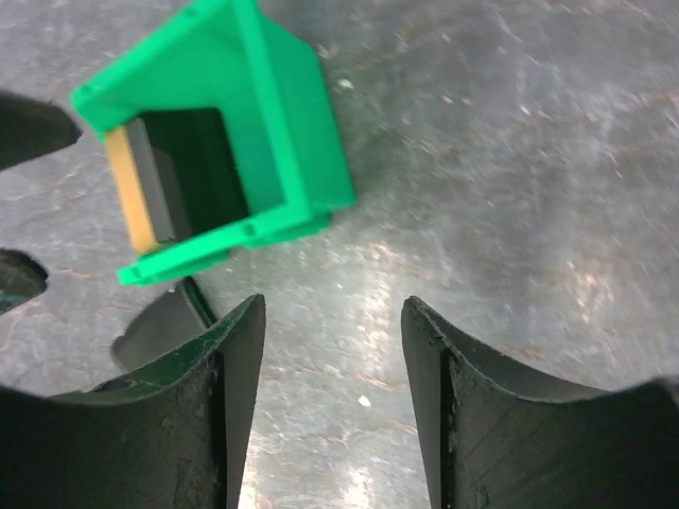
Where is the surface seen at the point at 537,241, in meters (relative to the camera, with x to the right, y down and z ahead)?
(0.105, -0.008, 0.219)

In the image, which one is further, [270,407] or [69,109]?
[69,109]

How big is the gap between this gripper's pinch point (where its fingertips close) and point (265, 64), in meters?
0.116

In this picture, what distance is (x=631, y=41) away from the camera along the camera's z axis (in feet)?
0.626

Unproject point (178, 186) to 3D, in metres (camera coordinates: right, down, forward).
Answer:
(-0.105, -0.046, 0.274)

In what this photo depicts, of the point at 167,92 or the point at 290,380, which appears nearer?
the point at 167,92

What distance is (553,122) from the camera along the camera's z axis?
209 millimetres

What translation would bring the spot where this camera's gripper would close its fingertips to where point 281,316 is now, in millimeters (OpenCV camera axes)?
(-38, 26, 149)

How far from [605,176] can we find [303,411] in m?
0.239

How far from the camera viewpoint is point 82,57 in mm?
358

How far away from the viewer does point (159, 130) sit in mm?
273

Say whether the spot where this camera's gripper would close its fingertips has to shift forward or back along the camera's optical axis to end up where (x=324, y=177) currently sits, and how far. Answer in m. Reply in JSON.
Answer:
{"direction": "forward", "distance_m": 0.076}

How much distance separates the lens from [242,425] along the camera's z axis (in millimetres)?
111

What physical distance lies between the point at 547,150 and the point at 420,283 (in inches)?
3.90

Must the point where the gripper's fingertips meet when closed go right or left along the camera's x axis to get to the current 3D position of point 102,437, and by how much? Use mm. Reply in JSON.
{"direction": "left", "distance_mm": 25}

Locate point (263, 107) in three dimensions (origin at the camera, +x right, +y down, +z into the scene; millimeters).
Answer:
(-34, -68, 191)

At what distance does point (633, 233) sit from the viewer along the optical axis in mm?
199

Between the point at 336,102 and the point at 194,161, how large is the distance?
105 millimetres

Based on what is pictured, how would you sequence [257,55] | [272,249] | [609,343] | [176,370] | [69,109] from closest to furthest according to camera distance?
[176,370] → [257,55] → [609,343] → [272,249] → [69,109]

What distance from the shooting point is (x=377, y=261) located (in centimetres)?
26.0

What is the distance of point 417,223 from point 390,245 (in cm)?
2.1

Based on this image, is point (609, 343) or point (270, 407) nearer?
point (609, 343)

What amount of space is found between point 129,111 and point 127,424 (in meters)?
0.268

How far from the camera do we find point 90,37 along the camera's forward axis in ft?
1.149

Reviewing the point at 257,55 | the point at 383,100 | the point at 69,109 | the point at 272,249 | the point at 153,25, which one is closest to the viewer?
the point at 257,55

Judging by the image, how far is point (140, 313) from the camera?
1.200 feet

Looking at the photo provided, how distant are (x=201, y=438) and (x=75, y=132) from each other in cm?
13.0
